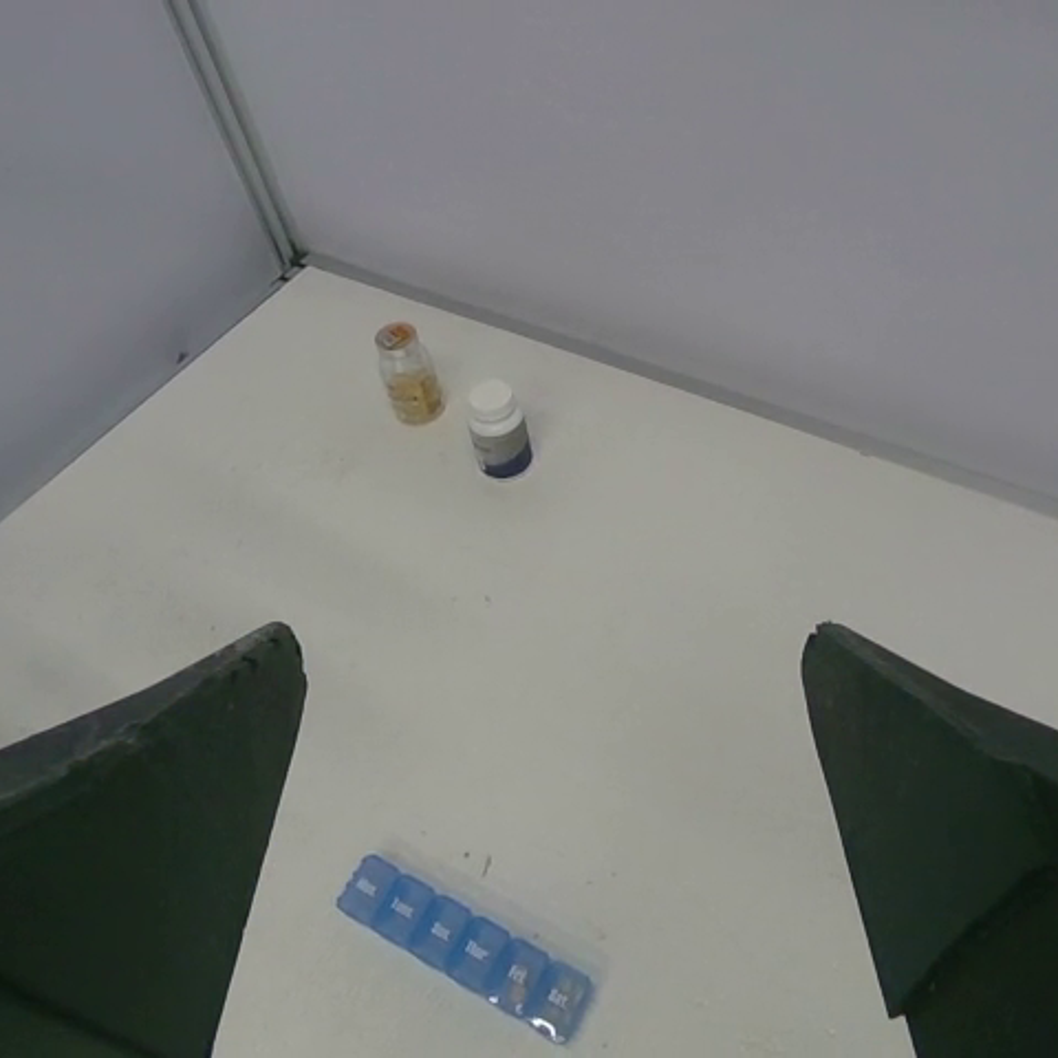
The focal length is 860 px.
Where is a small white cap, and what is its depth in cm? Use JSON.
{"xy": [494, 402], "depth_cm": 73.8}
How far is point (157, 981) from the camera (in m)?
0.098
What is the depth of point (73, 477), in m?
0.864
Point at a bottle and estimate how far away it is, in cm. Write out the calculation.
Position in the image: (406, 364)
Endpoints: (392, 324), (425, 422)
Span in the image = sqrt((425 - 392)^2 + (422 - 324)^2) = 103 px
Actual span ≈ 10.0 cm
Distance = focal length * actual span / span in the image = 860 * 10.0 / 103 = 83.5 cm
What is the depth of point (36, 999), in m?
0.077
